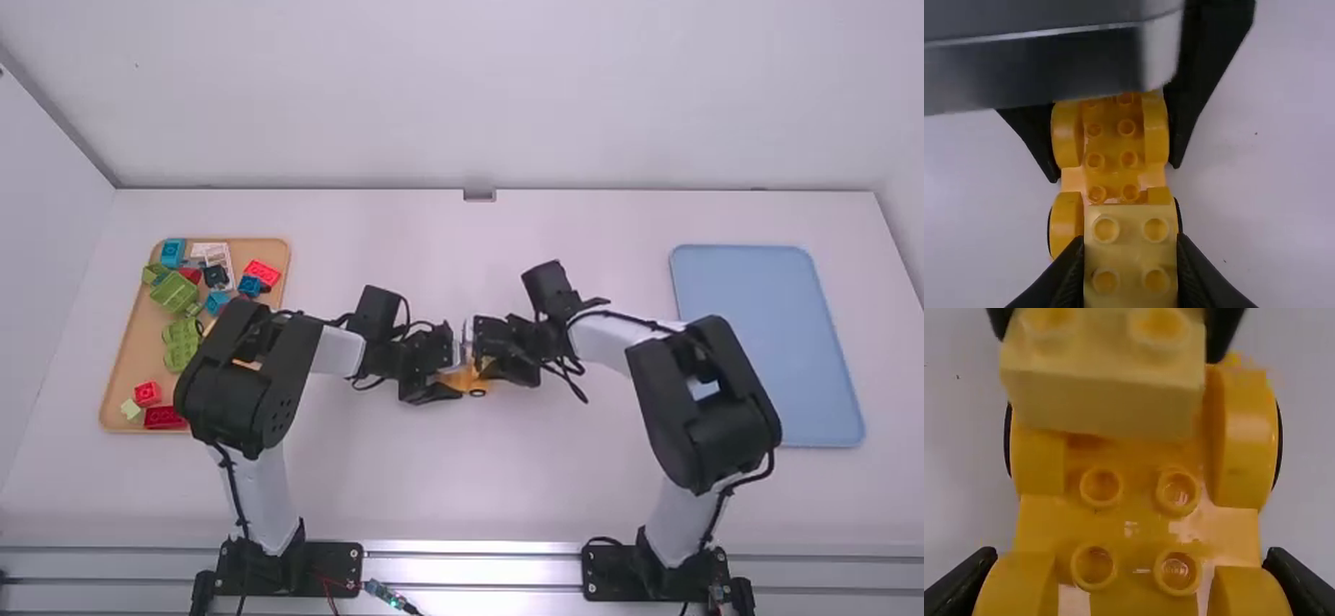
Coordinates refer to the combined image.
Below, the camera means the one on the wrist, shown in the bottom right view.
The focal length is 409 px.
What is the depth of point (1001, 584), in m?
0.072
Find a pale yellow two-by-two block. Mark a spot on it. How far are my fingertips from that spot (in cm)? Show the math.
Where the fingertips would meet: at (1127, 572), depth ~ 9.5 cm
Pale yellow two-by-two block: at (1106, 337), depth ~ 6.7 cm
Ahead = object depth - fingertip depth = 6.7 - 9.5 = -2.8 cm
Right of the fingertips ~ -0.3 cm
Down from the fingertips ~ -4.9 cm
Distance = sqrt(ahead**2 + right**2 + down**2) = sqrt((-2.8)**2 + (-0.3)**2 + (-4.9)**2) = 5.7 cm
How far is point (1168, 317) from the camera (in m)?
0.067
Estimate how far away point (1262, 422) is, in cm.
8.3
